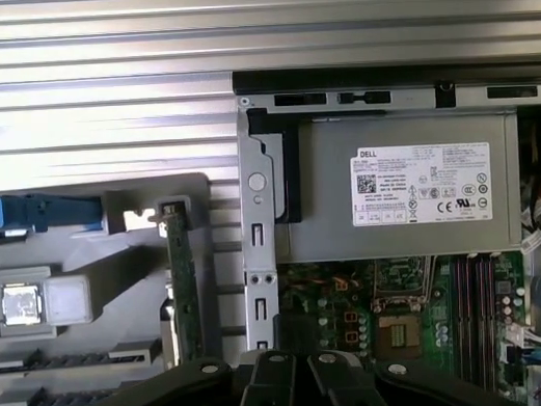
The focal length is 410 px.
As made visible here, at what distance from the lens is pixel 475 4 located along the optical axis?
37.4 cm

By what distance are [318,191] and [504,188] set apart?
103 mm

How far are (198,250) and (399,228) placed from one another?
0.666ft

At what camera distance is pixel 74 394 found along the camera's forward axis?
0.367m

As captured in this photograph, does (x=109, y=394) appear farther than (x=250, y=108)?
Yes

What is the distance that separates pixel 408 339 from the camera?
1.212 feet

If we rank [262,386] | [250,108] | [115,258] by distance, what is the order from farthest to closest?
[115,258], [250,108], [262,386]

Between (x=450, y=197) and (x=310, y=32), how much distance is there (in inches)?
8.77

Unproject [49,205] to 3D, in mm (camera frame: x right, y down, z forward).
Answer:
(-140, 1, 256)

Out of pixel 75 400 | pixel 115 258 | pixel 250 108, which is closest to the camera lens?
pixel 250 108

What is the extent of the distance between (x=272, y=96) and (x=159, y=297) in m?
0.236

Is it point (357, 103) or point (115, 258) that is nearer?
point (357, 103)

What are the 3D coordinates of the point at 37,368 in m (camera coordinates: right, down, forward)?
(-0.204, 0.145, 0.353)

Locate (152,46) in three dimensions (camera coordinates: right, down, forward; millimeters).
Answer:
(-109, -144, 374)

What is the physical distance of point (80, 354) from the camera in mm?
371

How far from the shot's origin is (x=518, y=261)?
37.3 cm

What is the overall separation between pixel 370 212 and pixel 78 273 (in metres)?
0.170

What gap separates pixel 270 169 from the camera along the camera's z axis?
0.208m

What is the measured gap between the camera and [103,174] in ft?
1.230

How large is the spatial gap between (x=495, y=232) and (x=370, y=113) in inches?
3.77

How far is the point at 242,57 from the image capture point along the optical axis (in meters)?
0.375

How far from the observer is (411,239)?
0.739 ft

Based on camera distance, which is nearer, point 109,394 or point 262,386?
point 262,386
